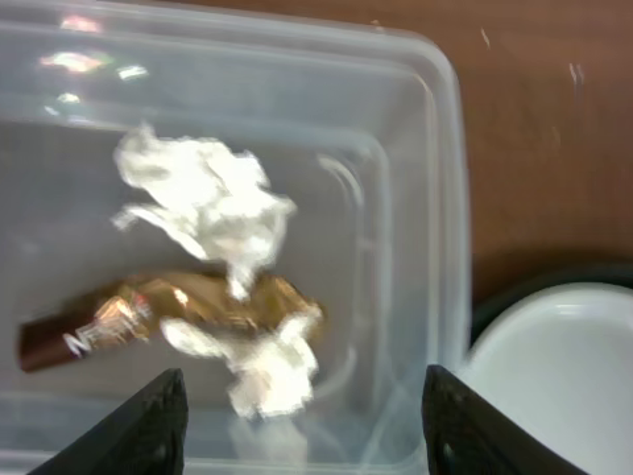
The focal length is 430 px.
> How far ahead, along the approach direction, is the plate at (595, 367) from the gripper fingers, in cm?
13.3 centimetres
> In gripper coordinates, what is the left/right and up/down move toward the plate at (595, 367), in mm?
Right: 180 millimetres / down: 117 millimetres
